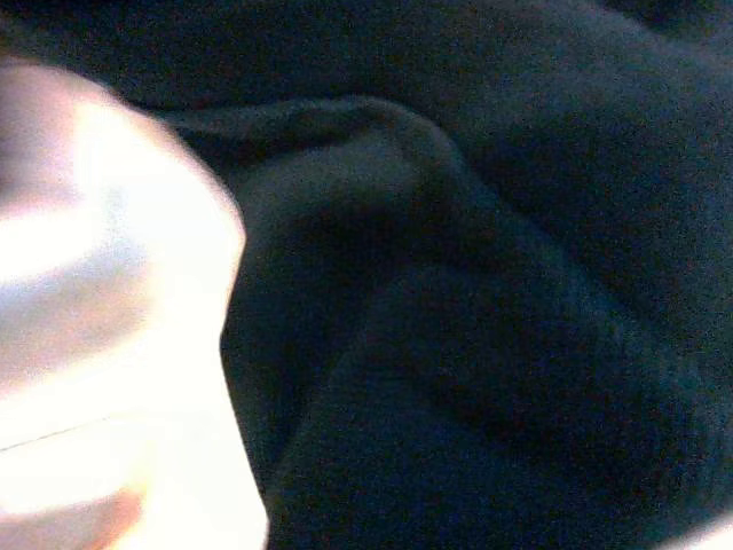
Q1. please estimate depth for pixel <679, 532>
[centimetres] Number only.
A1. 6.2

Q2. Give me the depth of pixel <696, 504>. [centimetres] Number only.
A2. 6.2

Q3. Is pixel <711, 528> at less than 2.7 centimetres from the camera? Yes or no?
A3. no

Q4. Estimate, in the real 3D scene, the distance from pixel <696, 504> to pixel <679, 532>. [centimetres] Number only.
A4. 0.4

